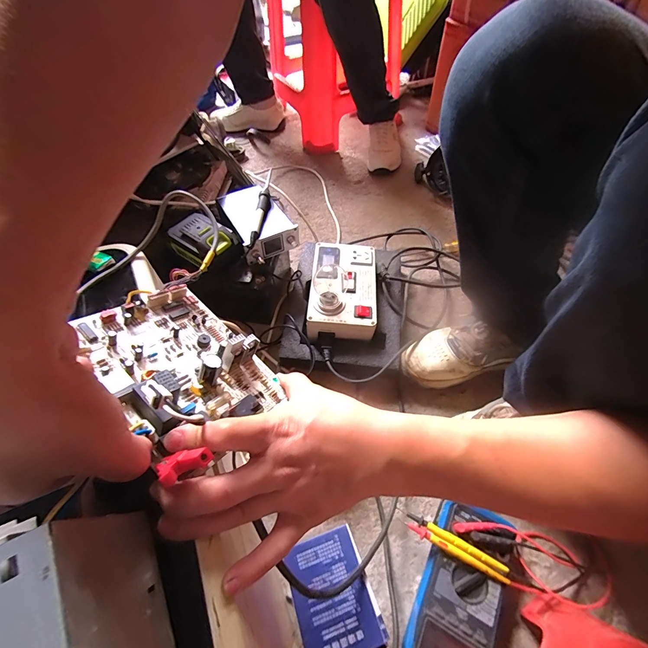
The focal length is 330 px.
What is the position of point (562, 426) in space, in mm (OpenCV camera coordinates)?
(173, 74, 238)

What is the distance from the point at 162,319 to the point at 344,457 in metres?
0.206

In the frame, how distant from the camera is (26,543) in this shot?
12.4 cm

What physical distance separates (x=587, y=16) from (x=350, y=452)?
0.345 meters

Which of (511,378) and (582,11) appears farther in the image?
(511,378)

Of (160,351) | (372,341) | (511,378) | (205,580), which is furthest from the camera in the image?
(372,341)

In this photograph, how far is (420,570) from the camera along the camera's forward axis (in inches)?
17.36

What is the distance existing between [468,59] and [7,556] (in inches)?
16.09

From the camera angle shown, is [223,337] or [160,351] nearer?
[160,351]

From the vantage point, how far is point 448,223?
0.837 metres

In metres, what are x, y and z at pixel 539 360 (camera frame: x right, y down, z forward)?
(0.179, 0.030, 0.273)

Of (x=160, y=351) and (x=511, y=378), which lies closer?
(x=160, y=351)

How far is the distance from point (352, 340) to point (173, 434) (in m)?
0.404

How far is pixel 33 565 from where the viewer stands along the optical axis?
4.79 inches

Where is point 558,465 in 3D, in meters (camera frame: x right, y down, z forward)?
(0.157, 0.095, 0.220)

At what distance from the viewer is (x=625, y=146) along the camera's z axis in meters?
0.158

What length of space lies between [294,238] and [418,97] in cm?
99.9

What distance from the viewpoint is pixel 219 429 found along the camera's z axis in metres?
0.209

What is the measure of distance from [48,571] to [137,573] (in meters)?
0.061

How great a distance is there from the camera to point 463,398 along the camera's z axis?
57.4cm

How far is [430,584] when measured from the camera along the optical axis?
1.320 ft

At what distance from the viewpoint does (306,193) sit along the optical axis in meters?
0.927

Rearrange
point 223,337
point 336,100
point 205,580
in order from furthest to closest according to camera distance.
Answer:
point 336,100 → point 223,337 → point 205,580
